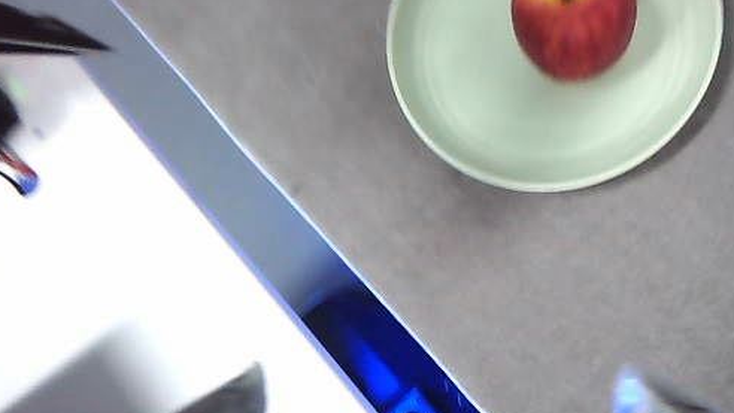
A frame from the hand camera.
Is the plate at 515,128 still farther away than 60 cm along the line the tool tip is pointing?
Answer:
no
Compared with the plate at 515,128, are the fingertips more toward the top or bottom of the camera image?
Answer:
bottom
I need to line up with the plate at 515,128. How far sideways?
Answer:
right 0.045 m
